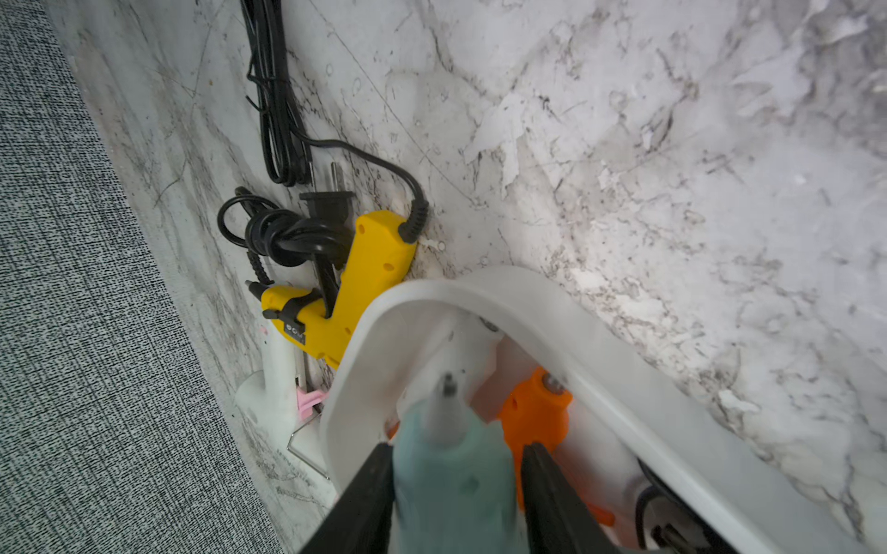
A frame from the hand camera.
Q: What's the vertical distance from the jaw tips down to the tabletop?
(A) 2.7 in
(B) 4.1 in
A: (A) 2.7 in
